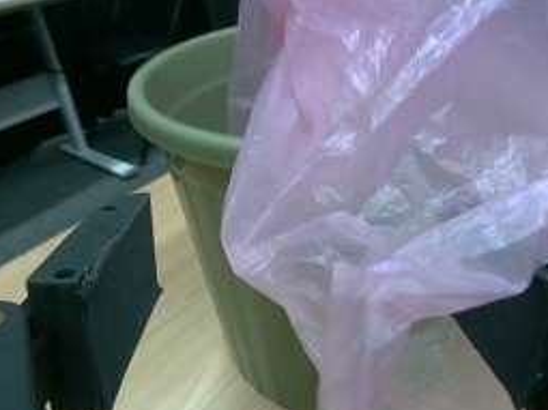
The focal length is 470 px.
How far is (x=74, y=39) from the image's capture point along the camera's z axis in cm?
205.3

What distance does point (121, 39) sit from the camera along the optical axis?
2.089 meters

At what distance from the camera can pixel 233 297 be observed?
0.256m

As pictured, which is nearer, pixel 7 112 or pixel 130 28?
pixel 7 112

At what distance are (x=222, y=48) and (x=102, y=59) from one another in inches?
68.81

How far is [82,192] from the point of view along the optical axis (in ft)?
6.008

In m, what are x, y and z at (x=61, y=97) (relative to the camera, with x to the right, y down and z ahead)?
(-0.894, -0.451, 1.944)

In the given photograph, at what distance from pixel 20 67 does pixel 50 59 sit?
0.135m

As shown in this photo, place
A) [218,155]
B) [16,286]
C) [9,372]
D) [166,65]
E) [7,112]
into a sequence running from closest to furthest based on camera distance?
[9,372] < [218,155] < [166,65] < [16,286] < [7,112]

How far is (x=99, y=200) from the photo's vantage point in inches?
69.98

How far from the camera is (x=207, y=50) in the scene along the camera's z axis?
0.307 metres

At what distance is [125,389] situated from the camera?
316mm

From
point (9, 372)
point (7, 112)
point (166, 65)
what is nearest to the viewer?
point (9, 372)

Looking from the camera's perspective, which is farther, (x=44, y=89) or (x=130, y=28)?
(x=130, y=28)

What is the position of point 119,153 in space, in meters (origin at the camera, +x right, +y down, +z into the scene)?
(-0.692, -0.230, 2.075)

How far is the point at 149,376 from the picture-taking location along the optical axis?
324 mm

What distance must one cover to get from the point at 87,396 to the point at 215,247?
0.163 m

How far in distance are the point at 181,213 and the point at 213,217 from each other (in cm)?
28.5

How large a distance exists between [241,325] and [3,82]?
1.976m

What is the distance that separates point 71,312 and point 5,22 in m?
2.089

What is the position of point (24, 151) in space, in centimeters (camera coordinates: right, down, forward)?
(-113.9, -24.5, 210.2)

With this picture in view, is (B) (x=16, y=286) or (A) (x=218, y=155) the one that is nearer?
(A) (x=218, y=155)

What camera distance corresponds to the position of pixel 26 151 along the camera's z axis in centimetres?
210.8
